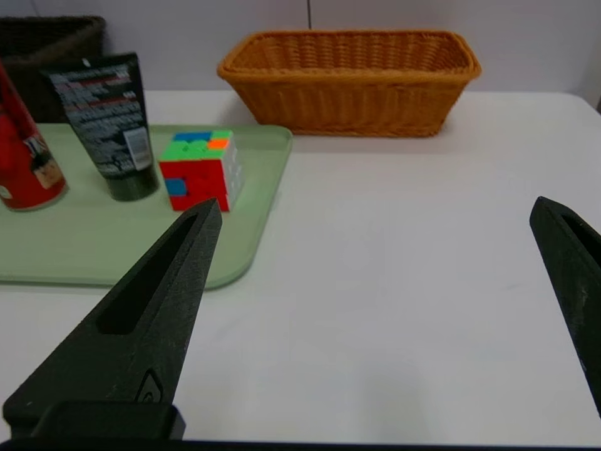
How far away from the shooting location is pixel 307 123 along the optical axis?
49.5cm

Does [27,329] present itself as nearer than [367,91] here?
Yes

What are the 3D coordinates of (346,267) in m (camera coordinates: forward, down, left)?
(0.317, 0.033, -0.037)

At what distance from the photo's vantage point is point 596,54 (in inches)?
21.26

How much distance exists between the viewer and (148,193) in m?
0.417

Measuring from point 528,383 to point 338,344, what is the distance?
0.383 feet

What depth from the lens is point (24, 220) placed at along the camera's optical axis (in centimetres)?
40.0

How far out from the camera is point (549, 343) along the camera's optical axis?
24.7cm

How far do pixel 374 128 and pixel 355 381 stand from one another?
328 mm

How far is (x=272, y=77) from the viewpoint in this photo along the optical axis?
435 mm

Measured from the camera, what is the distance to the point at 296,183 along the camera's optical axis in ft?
1.382

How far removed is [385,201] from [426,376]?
0.612 ft

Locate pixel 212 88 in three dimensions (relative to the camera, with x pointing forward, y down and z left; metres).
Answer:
(0.664, -0.219, 0.138)

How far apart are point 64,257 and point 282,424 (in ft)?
0.781

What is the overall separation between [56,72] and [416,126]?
356mm

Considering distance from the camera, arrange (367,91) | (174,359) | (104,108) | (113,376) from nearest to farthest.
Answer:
(113,376) < (174,359) < (104,108) < (367,91)

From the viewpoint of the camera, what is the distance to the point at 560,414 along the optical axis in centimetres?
21.1

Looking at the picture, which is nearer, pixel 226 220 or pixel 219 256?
pixel 219 256

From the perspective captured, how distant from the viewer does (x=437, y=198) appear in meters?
0.383

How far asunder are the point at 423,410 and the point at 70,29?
0.691m

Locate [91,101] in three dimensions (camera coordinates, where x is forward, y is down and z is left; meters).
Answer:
(0.362, -0.105, 0.176)

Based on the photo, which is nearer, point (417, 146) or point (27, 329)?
point (27, 329)

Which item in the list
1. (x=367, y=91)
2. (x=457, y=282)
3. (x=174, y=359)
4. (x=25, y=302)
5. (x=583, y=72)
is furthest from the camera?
(x=583, y=72)
